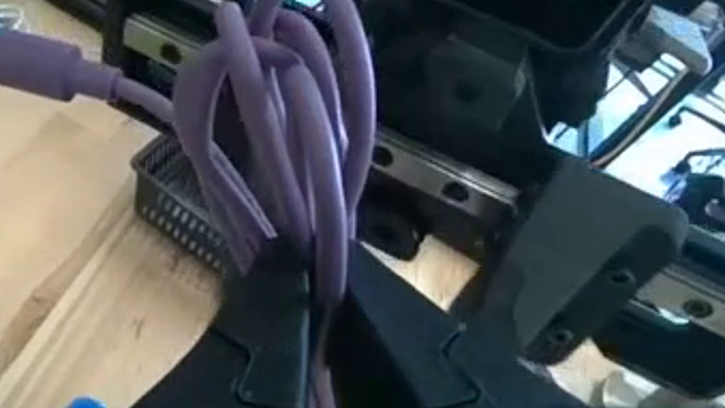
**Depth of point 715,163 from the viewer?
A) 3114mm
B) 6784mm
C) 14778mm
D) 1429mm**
A

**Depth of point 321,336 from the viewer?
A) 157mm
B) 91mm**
B

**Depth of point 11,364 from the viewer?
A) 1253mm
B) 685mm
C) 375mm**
C

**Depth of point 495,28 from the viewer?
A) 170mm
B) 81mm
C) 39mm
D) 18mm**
A

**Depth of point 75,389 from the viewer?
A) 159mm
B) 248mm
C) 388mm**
C

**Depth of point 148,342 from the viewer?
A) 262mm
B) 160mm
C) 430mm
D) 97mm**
C

